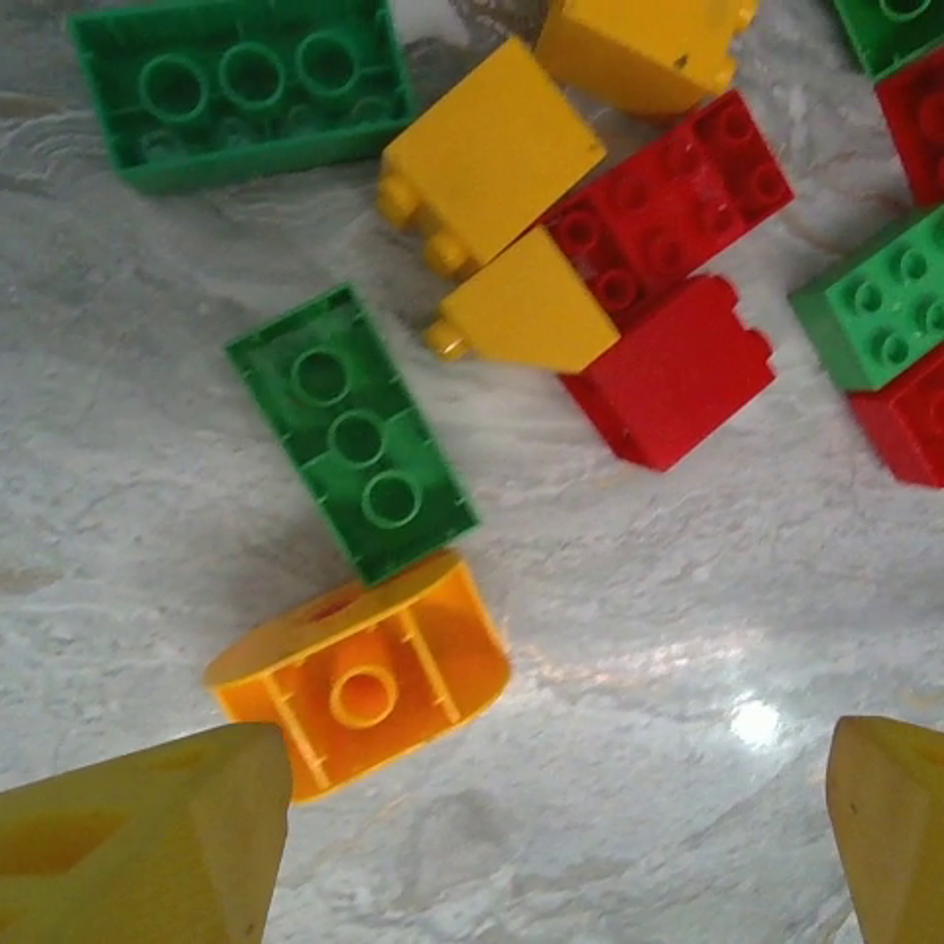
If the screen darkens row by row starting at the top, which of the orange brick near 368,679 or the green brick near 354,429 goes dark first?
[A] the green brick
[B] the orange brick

A

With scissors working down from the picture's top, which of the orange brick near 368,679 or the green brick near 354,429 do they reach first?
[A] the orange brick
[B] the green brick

B

